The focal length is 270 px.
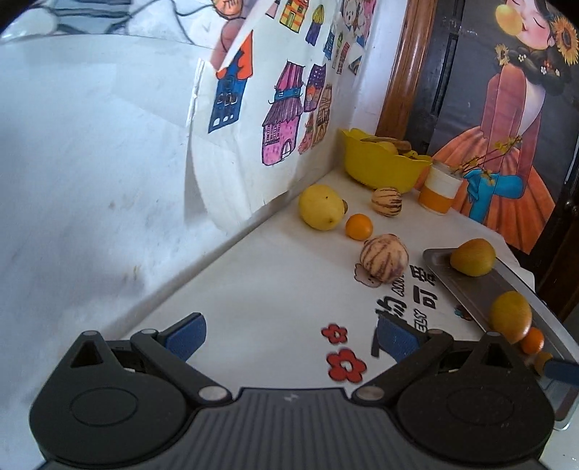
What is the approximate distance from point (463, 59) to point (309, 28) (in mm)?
775

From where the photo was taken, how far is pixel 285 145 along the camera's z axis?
11.08 inches

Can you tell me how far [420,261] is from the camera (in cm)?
33.3

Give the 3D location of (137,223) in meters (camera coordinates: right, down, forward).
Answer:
(-0.092, -0.017, 0.140)

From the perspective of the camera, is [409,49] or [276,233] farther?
[409,49]

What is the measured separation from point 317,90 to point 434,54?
2.292 feet

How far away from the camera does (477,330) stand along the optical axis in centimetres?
23.4

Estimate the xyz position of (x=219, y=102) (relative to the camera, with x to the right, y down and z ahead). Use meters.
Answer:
(-0.050, -0.102, 0.159)

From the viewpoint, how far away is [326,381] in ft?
0.537

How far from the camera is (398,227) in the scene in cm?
41.0

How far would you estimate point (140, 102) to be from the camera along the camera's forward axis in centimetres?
10.5

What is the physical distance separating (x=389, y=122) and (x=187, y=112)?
1.986 feet

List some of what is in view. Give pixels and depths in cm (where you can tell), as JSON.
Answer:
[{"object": "smooth yellow pear", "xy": [320, 207], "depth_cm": 31.1}, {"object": "tray", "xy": [443, 269]}, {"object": "striped fruit", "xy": [384, 257], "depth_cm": 25.7}]

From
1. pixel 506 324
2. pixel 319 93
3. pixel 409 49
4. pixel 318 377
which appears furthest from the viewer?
pixel 409 49

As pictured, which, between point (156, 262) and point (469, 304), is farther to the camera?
point (469, 304)

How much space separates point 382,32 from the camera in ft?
1.587

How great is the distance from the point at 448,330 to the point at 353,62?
1.604 feet

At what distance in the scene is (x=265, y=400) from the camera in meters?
0.057
